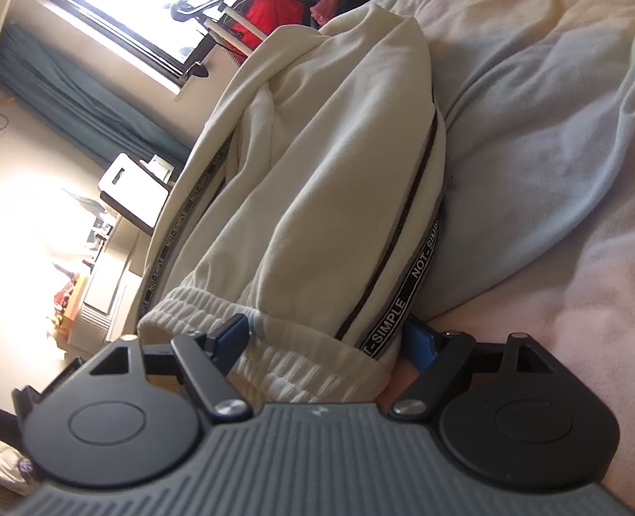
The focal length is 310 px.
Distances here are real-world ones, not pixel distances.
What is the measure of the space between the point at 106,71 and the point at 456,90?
2.08m

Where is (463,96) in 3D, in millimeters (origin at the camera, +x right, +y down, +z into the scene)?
(107, -117, 183)

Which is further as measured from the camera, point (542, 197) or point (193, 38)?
point (193, 38)

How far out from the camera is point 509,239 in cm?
13.0

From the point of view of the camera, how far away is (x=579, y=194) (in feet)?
0.36

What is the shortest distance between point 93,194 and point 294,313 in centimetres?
210.4

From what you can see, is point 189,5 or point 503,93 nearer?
point 503,93

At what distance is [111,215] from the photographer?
151.1 centimetres

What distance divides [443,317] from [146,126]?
2.02 m

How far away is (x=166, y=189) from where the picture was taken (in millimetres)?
1494

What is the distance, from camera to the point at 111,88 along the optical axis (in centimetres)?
139.7

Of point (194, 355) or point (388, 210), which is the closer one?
point (194, 355)

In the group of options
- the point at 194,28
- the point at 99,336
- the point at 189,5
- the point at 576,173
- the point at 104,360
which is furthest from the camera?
the point at 194,28

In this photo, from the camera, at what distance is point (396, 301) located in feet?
0.40

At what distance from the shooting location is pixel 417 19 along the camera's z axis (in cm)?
30.7

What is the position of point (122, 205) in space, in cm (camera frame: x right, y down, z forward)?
(-89.1, -23.1, 118.0)

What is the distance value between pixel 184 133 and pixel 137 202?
0.69 metres

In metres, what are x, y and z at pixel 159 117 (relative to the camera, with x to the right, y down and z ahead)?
(-1.014, -0.886, 1.614)

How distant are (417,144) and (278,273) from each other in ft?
0.28

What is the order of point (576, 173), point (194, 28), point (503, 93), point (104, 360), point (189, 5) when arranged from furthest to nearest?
1. point (194, 28)
2. point (189, 5)
3. point (503, 93)
4. point (576, 173)
5. point (104, 360)

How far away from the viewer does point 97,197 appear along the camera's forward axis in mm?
1589

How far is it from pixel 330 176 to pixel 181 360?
90 millimetres

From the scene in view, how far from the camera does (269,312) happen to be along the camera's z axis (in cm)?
11.9
